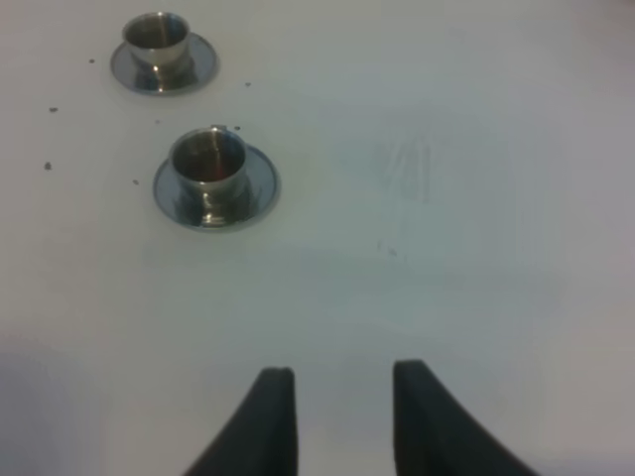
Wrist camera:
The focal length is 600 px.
Q: From the camera, how far is the point at column 175, row 82? Tell me briefly.
A: Looks like 0.563 m.
Q: in the picture how much farther away the point at column 55, row 69 is than the point at column 565, row 323
Tell me briefly.
A: Just about 0.150 m.
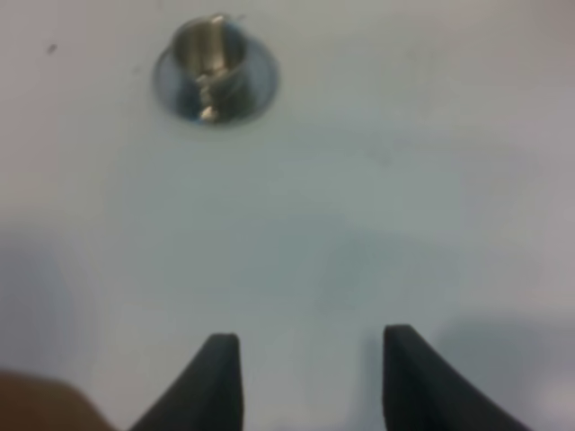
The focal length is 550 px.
Q: From the camera, how far is the point at column 267, row 373? Tell me briefly.
A: Looks like 0.344 m.
Q: in the picture how much farther away the point at column 87, row 160 is than the point at column 146, row 371
Tell me briefly.
A: Just about 0.071 m.
